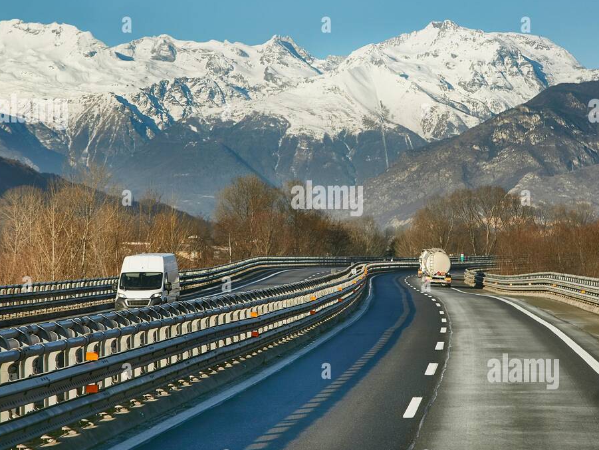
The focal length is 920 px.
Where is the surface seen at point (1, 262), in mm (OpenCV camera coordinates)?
(-20324, 2568, 63378)

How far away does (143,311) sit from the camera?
43.0ft

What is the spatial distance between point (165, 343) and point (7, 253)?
5808cm

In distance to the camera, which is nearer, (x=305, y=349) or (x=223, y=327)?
(x=223, y=327)

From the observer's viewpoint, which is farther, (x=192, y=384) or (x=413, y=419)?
(x=192, y=384)

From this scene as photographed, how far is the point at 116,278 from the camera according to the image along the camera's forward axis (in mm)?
45026

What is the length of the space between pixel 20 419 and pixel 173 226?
66.7 m

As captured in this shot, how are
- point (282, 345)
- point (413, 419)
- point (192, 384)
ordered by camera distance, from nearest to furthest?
point (413, 419), point (192, 384), point (282, 345)

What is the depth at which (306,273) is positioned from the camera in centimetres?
7150

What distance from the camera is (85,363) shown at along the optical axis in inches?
392

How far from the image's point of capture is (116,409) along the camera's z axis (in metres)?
11.0

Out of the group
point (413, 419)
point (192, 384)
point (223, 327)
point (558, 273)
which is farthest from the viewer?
point (558, 273)

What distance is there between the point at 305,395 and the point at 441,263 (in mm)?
57097

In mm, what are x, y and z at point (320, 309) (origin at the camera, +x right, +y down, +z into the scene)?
(600, 2386, 25841)

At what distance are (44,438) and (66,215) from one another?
5407 centimetres

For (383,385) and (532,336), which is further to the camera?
(532,336)

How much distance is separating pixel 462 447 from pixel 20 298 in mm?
27040

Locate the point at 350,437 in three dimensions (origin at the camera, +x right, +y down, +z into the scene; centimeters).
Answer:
(56, 230, 997)

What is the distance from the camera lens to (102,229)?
63.7 m

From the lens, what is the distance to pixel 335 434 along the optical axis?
10145 millimetres

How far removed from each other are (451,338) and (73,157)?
158 ft

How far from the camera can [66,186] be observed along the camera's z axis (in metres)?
69.6

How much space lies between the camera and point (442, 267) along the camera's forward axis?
227ft
